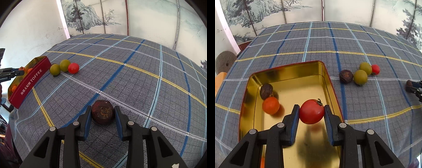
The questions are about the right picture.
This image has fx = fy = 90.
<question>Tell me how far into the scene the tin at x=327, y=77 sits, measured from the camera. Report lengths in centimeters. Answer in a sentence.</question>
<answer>From the lens, the tin at x=327, y=77 is about 18 centimeters away.</answer>
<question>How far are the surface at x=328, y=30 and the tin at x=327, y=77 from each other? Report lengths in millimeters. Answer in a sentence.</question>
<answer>The estimated distance from the tin at x=327, y=77 to the surface at x=328, y=30 is 332 millimeters.</answer>
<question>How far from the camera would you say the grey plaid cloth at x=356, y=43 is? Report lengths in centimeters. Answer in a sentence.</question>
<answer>Measured from the camera, the grey plaid cloth at x=356, y=43 is 34 centimeters away.</answer>
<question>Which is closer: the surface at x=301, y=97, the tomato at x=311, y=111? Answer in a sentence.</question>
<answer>Of the surface at x=301, y=97 and the tomato at x=311, y=111, the lower depth value goes to the tomato at x=311, y=111.</answer>
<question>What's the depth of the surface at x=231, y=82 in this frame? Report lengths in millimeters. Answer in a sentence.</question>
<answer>The distance between the lens and the surface at x=231, y=82 is 230 millimeters.</answer>
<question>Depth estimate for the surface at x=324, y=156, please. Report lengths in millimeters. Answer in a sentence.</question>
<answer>The estimated depth of the surface at x=324, y=156 from the camera is 134 millimeters.</answer>
